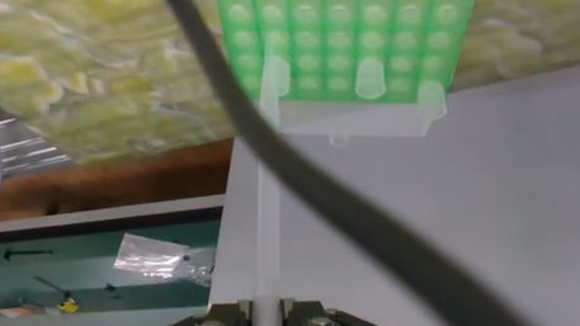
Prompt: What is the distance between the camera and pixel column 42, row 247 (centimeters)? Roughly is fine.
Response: ~120cm

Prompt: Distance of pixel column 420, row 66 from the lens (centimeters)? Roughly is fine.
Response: ~30cm

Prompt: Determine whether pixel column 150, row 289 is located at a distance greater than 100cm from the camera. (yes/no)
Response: yes

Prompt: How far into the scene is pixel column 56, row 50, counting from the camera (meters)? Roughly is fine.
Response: ~0.52m

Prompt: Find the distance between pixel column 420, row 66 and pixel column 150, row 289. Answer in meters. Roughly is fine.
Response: ~1.19m

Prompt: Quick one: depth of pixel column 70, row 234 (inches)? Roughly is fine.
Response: ~45in

